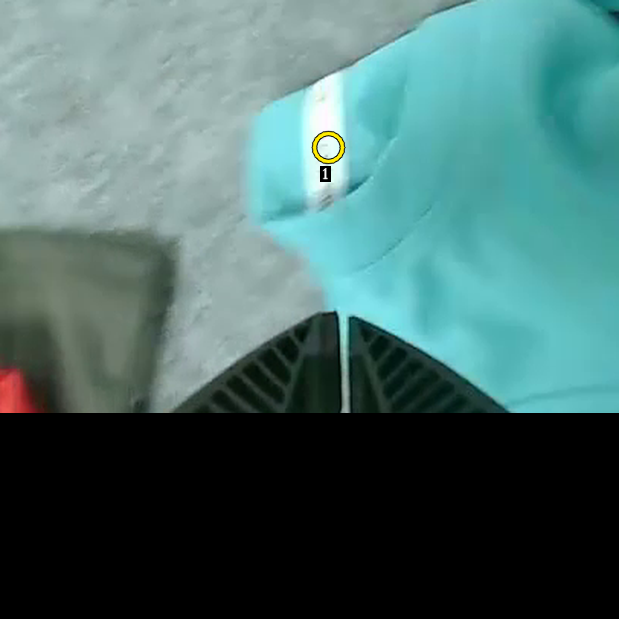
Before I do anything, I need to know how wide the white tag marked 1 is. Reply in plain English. Looks like 13 millimeters.
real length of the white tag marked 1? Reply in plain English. Looks like 39 millimeters.
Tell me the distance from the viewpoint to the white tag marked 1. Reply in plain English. Somewhere near 203 millimeters.
